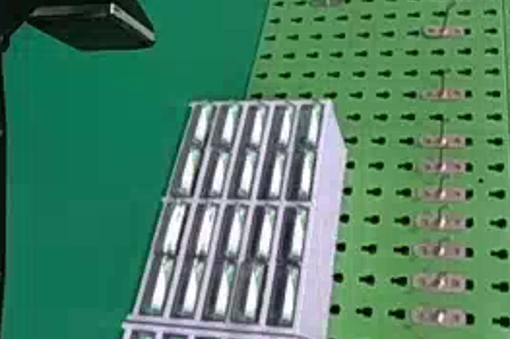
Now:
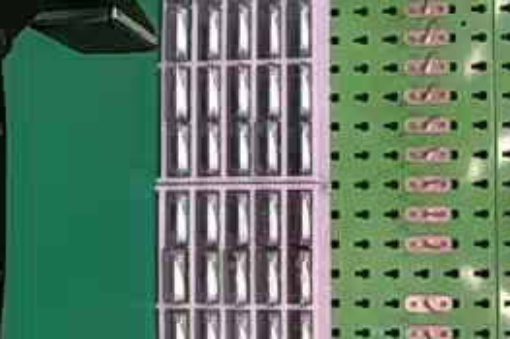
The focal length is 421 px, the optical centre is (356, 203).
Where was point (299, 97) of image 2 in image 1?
[290, 240]
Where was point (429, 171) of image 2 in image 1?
[440, 336]
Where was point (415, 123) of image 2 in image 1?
[426, 279]
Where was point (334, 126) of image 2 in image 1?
[337, 277]
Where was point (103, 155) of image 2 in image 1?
[62, 282]
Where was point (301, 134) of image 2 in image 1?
[287, 280]
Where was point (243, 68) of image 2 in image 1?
[240, 208]
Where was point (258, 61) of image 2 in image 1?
[257, 201]
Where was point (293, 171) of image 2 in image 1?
[272, 321]
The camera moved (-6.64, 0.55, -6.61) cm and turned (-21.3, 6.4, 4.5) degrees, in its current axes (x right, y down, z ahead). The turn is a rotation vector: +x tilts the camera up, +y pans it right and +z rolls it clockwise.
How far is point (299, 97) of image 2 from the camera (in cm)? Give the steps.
In image 1: (290, 240)
Lens distortion: small
Corrected for the turn = (290, 240) rotated by (21.3, -6.4, -4.5) degrees = (234, 87)
Parallax in x = 234 − 299 = -65 px
Pixels from centre = 234 − 356 = -122 px
Depth = (focal length × move right − pixels from centre × move ahead) ÷ parallax = (421 × (-6.64) − (-122) × (-6.61)) ÷ (-65) = (-2795.44 − 806.42) ÷ (-65) = -3601.86 ÷ (-65) = 55.4 cm
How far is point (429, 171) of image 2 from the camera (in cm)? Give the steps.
In image 1: (440, 336)
Lens distortion: small
Corrected for the turn = (440, 336) rotated by (21.3, -6.4, -4.5) degrees = (393, 170)
Parallax in x = 393 − 429 = -36 px
Pixels from centre = 393 − 356 = 37 px
Depth = (focal length × move right − pixels from centre × move ahead) ÷ parallax = (421 × (-6.64) − 37 × (-6.61)) ÷ (-36) = (-2795.44 − (-244.57)) ÷ (-36) = -2550.87 ÷ (-36) = 70.9 cm
